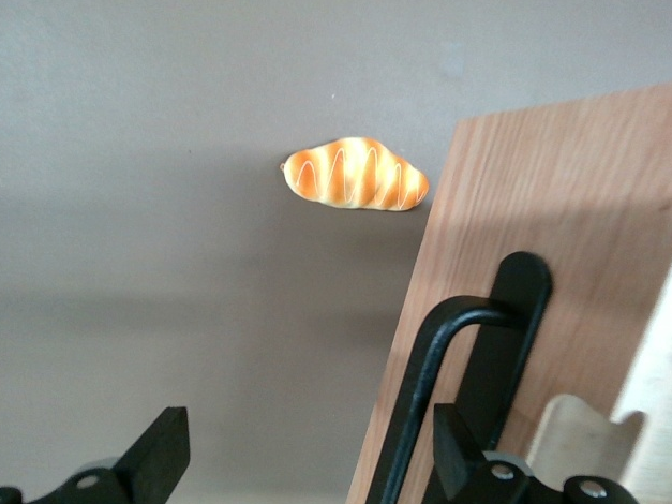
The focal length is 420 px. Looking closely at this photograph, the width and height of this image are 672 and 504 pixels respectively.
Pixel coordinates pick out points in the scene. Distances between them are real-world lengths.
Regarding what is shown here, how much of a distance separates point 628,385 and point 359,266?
0.30m

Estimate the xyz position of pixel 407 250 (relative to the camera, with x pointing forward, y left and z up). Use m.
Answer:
(0.419, -0.072, 0.001)

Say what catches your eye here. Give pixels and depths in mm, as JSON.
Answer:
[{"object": "panel", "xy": [571, 209], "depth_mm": 143}, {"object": "handle", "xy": [422, 393], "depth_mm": 148}]

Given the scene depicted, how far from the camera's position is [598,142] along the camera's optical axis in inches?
5.42

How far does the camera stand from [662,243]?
0.372 feet

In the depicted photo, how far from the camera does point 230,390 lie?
1.352 ft

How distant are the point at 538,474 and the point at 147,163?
34.6 centimetres

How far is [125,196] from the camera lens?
35.4cm

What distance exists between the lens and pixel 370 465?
236mm

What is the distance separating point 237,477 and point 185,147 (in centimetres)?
33.9

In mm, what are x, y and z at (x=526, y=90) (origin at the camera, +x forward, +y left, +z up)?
(409, -188, 159)

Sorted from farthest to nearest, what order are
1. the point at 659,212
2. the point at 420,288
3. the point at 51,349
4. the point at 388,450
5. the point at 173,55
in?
the point at 51,349
the point at 173,55
the point at 420,288
the point at 388,450
the point at 659,212

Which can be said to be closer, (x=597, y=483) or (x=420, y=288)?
(x=597, y=483)

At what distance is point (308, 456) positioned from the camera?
448 mm

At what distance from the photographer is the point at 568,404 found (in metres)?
0.13

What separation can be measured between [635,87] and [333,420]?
0.47 m

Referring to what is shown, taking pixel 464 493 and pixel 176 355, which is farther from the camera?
pixel 176 355

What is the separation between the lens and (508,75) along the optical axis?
0.40 meters
